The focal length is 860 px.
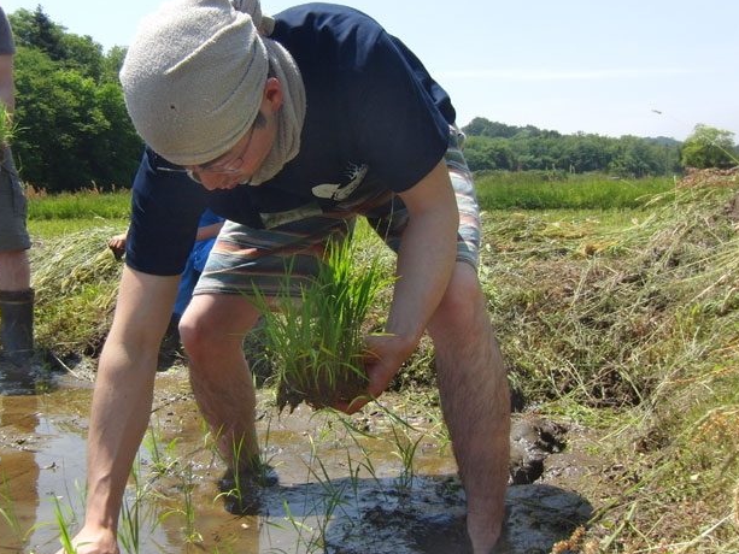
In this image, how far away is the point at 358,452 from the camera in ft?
10.9

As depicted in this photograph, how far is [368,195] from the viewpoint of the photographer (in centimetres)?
242

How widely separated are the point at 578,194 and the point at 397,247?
45.6 feet

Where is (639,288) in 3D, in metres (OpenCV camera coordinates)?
(1.36, 0.06, 4.51)

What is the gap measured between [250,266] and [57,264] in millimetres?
3740

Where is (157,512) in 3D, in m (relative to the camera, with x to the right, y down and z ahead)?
(-0.69, 0.77, 2.74)

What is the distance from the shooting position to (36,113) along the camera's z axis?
42.6 metres

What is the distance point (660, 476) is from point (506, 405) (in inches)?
20.1

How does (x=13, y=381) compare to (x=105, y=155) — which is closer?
(x=13, y=381)

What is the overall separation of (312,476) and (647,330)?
182 centimetres

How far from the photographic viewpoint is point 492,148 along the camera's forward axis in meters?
61.8

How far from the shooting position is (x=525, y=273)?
4.87 metres

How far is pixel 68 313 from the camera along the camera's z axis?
16.6 feet

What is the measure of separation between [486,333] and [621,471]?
0.77 meters

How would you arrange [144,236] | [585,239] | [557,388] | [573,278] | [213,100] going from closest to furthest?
[213,100], [144,236], [557,388], [573,278], [585,239]

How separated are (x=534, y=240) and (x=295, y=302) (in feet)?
13.3

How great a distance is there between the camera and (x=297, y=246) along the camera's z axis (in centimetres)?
257

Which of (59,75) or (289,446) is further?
(59,75)

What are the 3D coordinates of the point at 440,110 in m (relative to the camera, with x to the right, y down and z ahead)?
(0.19, -0.46, 2.40)

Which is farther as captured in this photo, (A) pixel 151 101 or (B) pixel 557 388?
(B) pixel 557 388

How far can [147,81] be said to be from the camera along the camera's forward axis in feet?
5.92

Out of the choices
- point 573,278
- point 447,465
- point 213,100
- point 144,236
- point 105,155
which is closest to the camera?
point 213,100

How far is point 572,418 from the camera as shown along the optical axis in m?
3.59
